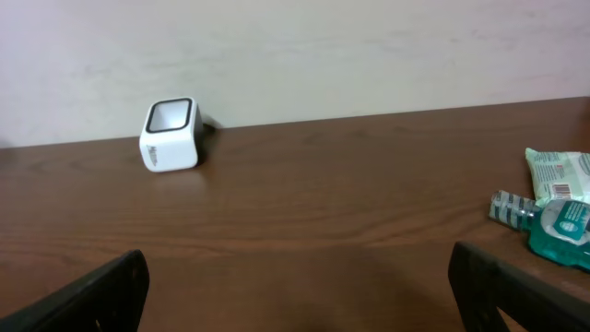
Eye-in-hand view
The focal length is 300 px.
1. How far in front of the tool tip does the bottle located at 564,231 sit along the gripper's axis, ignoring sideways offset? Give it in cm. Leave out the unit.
14.1
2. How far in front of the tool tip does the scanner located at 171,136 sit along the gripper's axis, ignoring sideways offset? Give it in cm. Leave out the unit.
36.1
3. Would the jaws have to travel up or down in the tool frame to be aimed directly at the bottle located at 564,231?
down
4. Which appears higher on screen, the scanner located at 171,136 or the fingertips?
the scanner located at 171,136
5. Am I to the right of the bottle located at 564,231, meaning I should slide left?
no
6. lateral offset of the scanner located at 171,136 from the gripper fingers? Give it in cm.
left 18.8
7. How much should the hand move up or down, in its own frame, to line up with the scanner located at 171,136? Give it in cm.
down 7.8
